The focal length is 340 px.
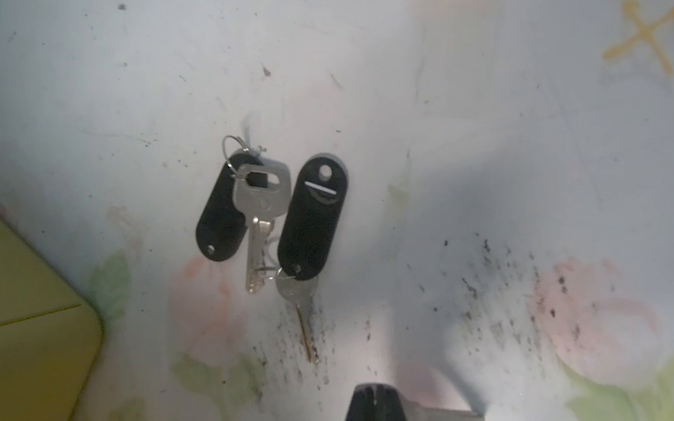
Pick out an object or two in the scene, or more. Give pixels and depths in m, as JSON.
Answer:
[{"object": "red-tagged key", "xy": [456, 417], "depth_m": 0.128}]

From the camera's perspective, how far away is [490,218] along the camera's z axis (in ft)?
0.40

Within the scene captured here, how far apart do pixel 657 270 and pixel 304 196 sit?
128mm

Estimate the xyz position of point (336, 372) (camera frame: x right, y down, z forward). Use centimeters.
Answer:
(0.1, 6.4, 14.6)

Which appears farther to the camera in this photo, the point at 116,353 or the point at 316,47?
the point at 116,353

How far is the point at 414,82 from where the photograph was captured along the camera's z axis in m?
0.13

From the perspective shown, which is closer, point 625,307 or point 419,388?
point 625,307

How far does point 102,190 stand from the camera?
0.19 m

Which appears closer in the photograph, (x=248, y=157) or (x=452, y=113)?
(x=452, y=113)

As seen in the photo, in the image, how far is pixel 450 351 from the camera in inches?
5.06

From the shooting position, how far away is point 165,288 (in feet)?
0.58

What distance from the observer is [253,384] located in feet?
0.53

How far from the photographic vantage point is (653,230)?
0.10 metres

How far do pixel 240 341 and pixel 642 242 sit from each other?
0.16 metres

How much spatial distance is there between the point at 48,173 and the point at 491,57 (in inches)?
9.23

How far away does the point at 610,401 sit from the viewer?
0.11 metres

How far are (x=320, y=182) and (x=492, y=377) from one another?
0.315ft

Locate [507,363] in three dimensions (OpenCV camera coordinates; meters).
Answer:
(0.062, 0.052, 0.121)
